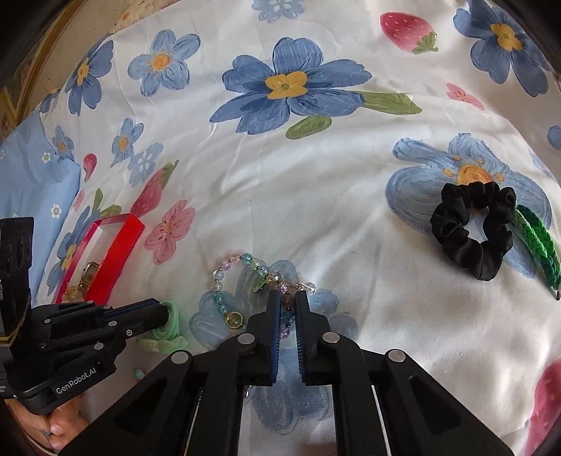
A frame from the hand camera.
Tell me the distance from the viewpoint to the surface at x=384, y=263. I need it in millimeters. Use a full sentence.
The surface at x=384, y=263 lies at roughly 118 mm from the camera.
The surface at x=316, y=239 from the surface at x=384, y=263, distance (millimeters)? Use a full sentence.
Taking depth into account, the surface at x=316, y=239 and the surface at x=384, y=263 are 47 mm apart.
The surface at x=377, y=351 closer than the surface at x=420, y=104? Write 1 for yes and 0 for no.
1
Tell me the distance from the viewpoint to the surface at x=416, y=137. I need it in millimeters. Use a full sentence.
The depth at the surface at x=416, y=137 is 175 mm.
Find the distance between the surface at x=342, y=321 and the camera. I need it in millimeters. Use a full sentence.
From the look of it, the surface at x=342, y=321 is 111 mm from the camera.
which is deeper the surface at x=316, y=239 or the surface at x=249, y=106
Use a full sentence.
Between the surface at x=316, y=239 and the surface at x=249, y=106, the more distant from the lens is the surface at x=249, y=106.
